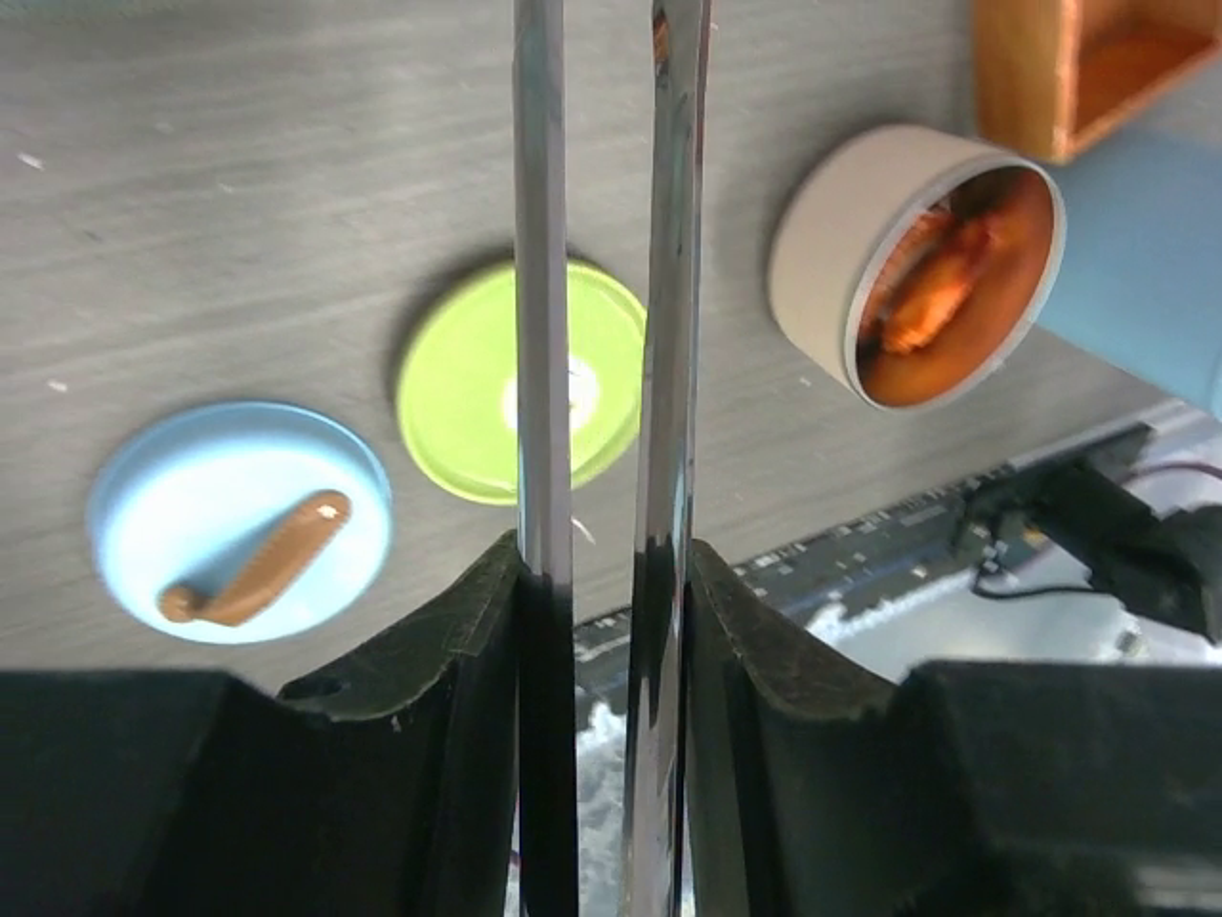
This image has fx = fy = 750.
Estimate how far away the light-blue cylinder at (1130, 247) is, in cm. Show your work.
Physical size ~ 11.6 cm
Edge pixels: (1130, 130), (1130, 371)
Size in pixels = 371 - 130 = 241 px
Distance from the camera = focal length * physical size / size in pixels = 750 * 11.6 / 241 = 36.1 cm
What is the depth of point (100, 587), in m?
0.30
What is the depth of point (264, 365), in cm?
27.5
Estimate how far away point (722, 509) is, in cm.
43.8
